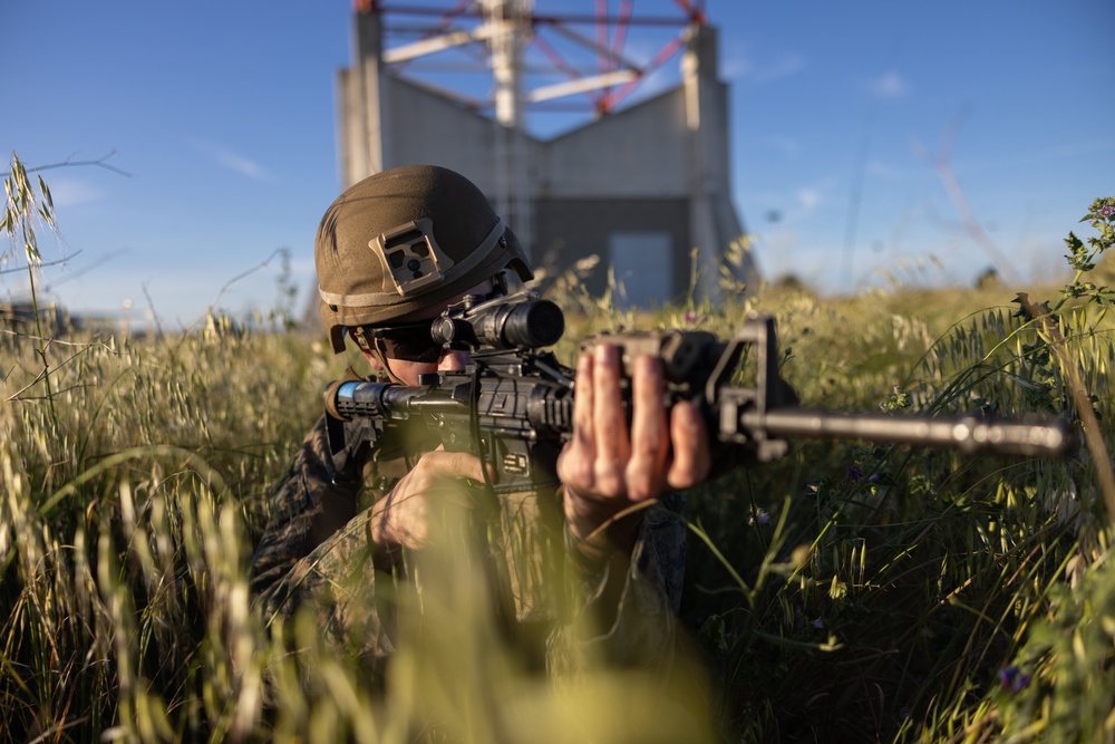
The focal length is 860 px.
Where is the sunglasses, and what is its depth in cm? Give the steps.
Location: (408, 340)
Endpoints: (366, 331), (444, 348)
Size in pixels = √((444 - 366)² + (348 - 331)²) = 80 px
Real size ≈ 9.3 cm
Distance = focal length · real size / size in pixels = 860 · 9.3 / 80 = 100.0 cm
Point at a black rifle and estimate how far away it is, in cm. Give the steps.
Location: (543, 394)
Endpoints: (331, 388), (1067, 422)
Size in pixels = √((1067 - 331)² + (422 - 388)²) = 737 px
Real size ≈ 64.2 cm
Distance = focal length · real size / size in pixels = 860 · 64.2 / 737 = 74.9 cm
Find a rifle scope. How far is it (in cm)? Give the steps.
Location: (501, 325)
Endpoints: (430, 330), (564, 319)
Size in pixels = √((564 - 430)² + (330 - 319)²) = 134 px
Real size ≈ 12.1 cm
Distance = focal length · real size / size in pixels = 860 · 12.1 / 134 = 77.7 cm
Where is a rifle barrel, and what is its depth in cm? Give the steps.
Location: (923, 431)
Endpoints: (743, 421), (1074, 441)
Size in pixels = √((1074 - 743)² + (441 - 421)²) = 332 px
Real size ≈ 21.0 cm
Distance = focal length · real size / size in pixels = 860 · 21.0 / 332 = 54.4 cm
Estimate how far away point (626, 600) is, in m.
0.719
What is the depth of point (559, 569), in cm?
76.5
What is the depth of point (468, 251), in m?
1.038
